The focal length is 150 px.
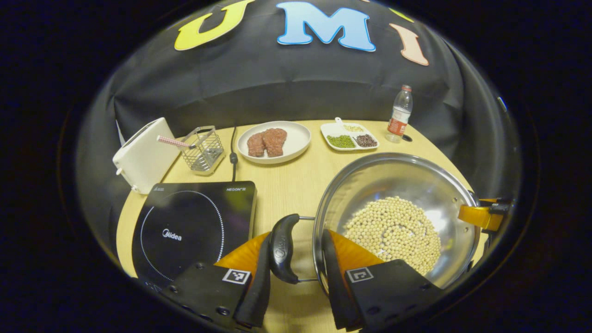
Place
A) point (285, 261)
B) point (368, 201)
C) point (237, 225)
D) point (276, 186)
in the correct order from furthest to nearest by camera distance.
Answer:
point (276, 186), point (368, 201), point (237, 225), point (285, 261)

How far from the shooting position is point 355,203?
218 mm

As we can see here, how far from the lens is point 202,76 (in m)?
0.35

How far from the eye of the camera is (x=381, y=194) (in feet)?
0.76

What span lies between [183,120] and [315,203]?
0.63 meters

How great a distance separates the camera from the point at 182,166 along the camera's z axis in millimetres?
363

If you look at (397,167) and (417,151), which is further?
(417,151)

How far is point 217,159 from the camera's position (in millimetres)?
347

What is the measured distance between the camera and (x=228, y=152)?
396mm

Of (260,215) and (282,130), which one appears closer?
(260,215)

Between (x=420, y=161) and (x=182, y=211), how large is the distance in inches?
16.27

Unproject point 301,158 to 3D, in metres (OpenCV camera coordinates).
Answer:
(0.012, -0.025, 0.358)

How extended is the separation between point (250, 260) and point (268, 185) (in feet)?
0.69

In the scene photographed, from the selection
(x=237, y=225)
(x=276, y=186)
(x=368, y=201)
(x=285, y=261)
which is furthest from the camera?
(x=276, y=186)

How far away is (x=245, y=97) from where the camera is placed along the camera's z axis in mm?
446

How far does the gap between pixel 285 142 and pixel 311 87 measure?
253mm

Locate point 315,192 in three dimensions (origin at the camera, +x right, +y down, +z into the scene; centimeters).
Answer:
(3.6, 5.3, 27.5)

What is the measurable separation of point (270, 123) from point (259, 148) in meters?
0.14

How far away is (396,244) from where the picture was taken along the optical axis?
165mm

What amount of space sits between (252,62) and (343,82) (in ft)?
1.06

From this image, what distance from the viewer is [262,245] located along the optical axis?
0.12m

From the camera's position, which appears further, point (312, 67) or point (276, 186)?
point (312, 67)

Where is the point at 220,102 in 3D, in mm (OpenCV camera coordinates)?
(-280, -274, 449)
